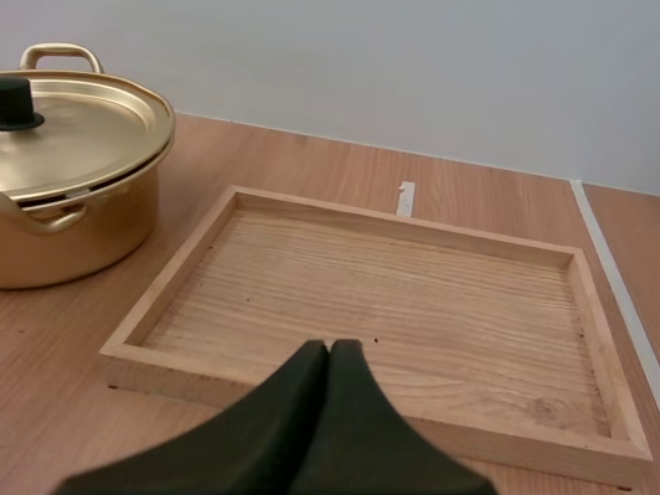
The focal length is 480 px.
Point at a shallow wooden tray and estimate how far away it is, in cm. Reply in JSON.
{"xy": [480, 326], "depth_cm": 29.0}
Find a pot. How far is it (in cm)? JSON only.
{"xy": [78, 140], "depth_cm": 27.7}
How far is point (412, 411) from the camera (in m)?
0.22
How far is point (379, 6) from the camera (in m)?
0.41
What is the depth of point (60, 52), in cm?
35.2
